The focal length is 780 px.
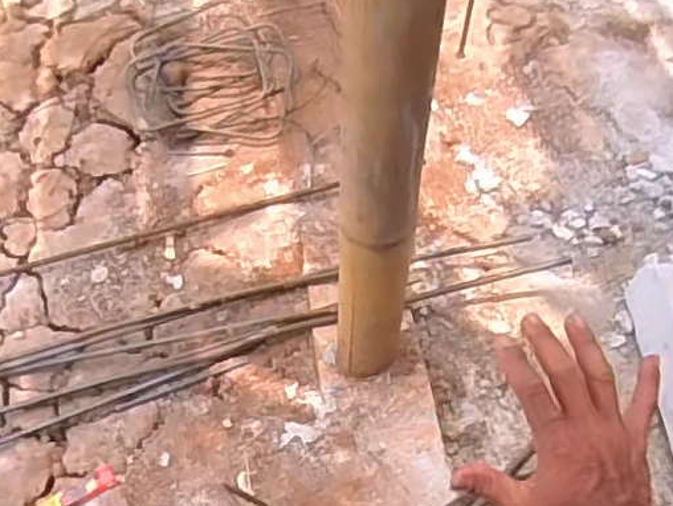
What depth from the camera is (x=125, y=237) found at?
102.9 centimetres

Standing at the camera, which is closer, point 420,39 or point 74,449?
point 420,39

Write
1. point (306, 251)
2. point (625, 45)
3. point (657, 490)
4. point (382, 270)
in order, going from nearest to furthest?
point (382, 270) < point (657, 490) < point (306, 251) < point (625, 45)

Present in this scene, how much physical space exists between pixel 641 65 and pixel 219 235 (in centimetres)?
77.1

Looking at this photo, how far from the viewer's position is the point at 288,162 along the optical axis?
42.43 inches

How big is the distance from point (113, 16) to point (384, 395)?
0.800 m

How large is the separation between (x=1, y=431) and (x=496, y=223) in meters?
0.687

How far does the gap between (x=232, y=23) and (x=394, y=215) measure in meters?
0.739

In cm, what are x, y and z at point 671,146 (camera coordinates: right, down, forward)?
(51.1, -16.0, 123.9)

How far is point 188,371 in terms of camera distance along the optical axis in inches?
35.50

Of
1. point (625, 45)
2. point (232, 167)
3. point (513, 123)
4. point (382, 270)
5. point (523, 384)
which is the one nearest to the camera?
point (523, 384)

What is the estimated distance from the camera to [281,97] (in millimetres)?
1133

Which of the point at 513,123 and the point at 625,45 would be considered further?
the point at 625,45

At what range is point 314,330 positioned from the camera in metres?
0.895

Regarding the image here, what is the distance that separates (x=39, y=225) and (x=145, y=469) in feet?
1.335

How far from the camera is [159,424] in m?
0.866

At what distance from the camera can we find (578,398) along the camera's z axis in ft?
1.674

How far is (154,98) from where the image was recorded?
1.123 meters

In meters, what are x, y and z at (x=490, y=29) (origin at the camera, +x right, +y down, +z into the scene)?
(0.253, -0.365, 1.343)

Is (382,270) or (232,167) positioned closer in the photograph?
(382,270)

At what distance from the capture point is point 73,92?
1.171 metres

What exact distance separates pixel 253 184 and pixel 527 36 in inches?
22.91

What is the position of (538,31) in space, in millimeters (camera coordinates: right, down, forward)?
(334, -365, 1355)
